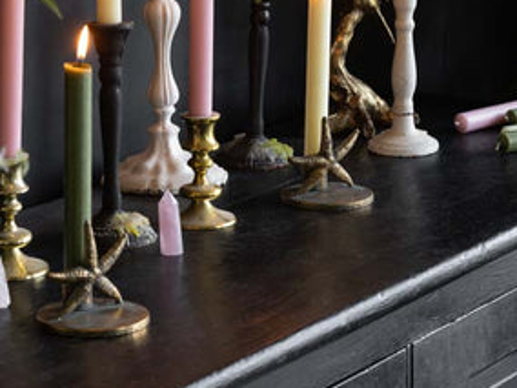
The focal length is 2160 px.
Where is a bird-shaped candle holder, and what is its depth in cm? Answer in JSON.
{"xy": [352, 15], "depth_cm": 241.9}
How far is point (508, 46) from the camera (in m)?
2.967
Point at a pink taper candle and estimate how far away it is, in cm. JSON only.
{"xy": [201, 2], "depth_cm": 207.8}
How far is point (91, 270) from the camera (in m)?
1.809
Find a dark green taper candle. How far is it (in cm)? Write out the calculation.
Pixel: (77, 153)
Endpoints: (75, 266), (84, 28)
Size in the image = sqrt((84 - 75)**2 + (266 - 28)**2) = 238 px
Physical size ~ 19.9 cm
Distance from the camera = focal length * physical size / size in the image = 2160 * 19.9 / 238 = 180.6 cm
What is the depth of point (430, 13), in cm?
285.1
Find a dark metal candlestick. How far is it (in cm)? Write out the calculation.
Pixel: (113, 139)
Endpoints: (106, 24), (128, 245)
Size in the image = sqrt((128 - 106)**2 + (245 - 24)**2) = 222 px
Physical size ~ 20.6 cm
Distance from the camera = focal length * physical size / size in the image = 2160 * 20.6 / 222 = 200.4 cm
